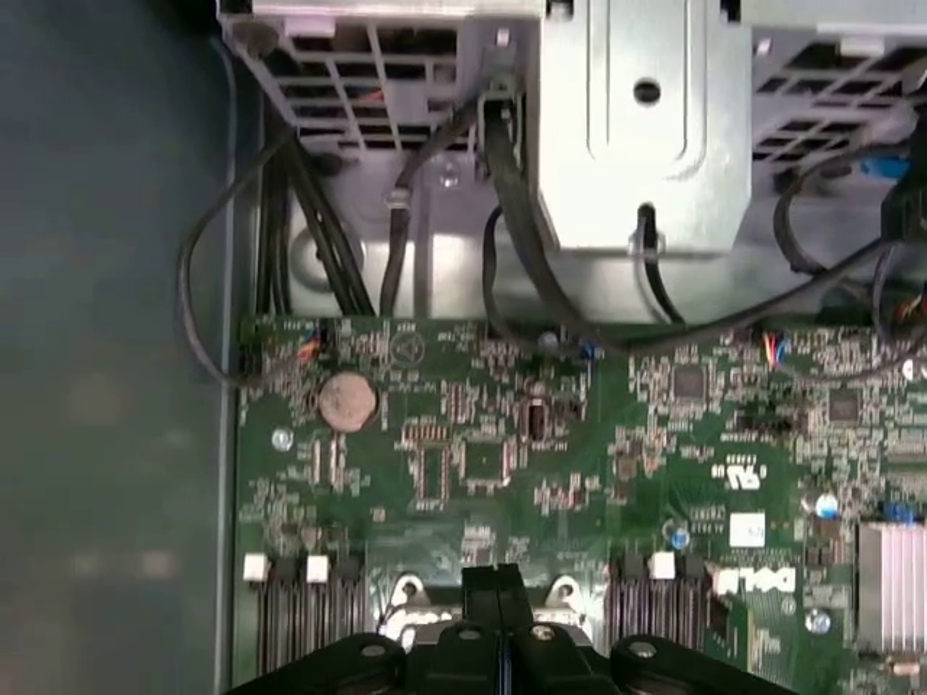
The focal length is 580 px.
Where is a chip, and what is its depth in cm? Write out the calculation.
Pixel: (845, 406)
Edge pixels: (845, 388), (845, 424)
Size in pixels = 424 - 388 = 36 px
Physical size ≈ 1.3 cm
Distance = focal length · physical size / size in pixels = 580 · 1.3 / 36 = 20.9 cm
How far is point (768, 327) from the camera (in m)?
0.195
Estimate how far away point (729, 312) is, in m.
0.223
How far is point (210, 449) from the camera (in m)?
0.191
